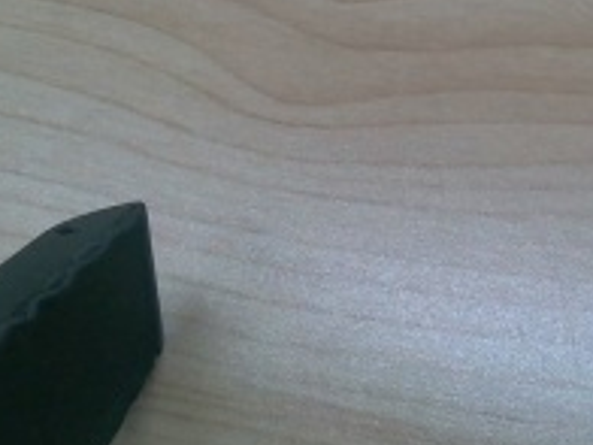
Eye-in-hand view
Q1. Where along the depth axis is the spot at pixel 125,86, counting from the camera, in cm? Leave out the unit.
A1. 12.5

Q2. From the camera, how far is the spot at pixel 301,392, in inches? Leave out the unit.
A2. 3.9

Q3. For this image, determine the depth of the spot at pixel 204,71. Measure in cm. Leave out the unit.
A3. 12.3

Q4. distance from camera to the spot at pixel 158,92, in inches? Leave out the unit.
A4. 4.8

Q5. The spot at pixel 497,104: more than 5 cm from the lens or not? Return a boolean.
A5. True

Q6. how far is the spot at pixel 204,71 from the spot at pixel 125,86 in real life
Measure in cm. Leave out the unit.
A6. 1.4

